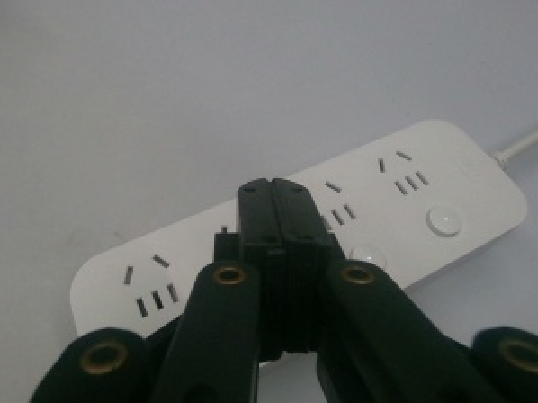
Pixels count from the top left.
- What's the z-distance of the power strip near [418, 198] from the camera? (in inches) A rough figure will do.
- 7 in.
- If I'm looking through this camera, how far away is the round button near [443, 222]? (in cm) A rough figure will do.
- 17 cm.
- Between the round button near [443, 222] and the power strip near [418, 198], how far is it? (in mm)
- 15 mm.
